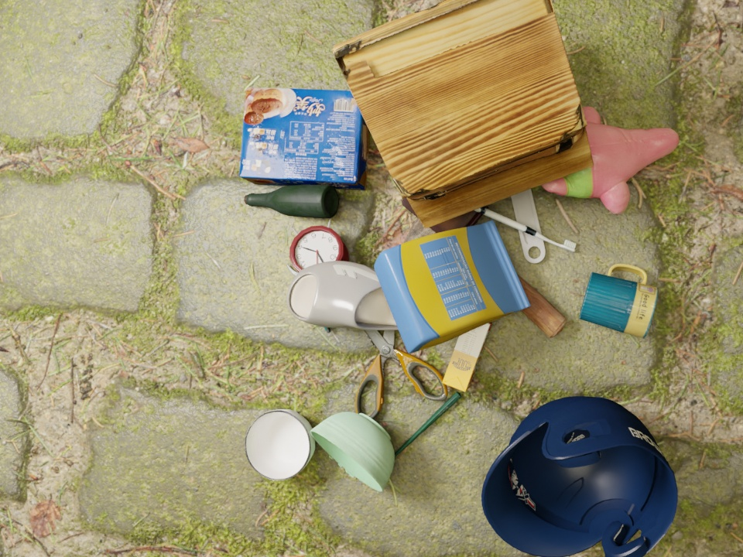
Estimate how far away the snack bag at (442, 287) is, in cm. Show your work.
Edge pixels: (389, 308), (510, 257)
Real span ≈ 20.2 cm
Span in the image = sqrt((510 - 389)^2 + (308 - 257)^2) = 131 px
Focal length ≈ 710 px
Distance = focal length * real span / span in the image = 710 * 20.2 / 131 = 109.5 cm
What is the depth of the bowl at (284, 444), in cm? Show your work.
Edge pixels: (279, 409), (279, 480)
Real span ≈ 11.9 cm
Span in the image = 480 - 409 = 71 px
Distance = focal length * real span / span in the image = 710 * 11.9 / 71 = 119.0 cm
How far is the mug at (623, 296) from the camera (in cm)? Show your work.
Edge pixels: (587, 286), (655, 306)
Real span ≈ 11.4 cm
Span in the image = sqrt((655 - 587)^2 + (306 - 286)^2) = 71 px
Distance = focal length * real span / span in the image = 710 * 11.4 / 71 = 114.0 cm
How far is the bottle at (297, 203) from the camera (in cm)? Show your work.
Edge pixels: (244, 197), (339, 202)
Real span ≈ 16.2 cm
Span in the image = sqrt((339 - 244)^2 + (202 - 197)^2) = 95 px
Distance = focal length * real span / span in the image = 710 * 16.2 / 95 = 121.1 cm
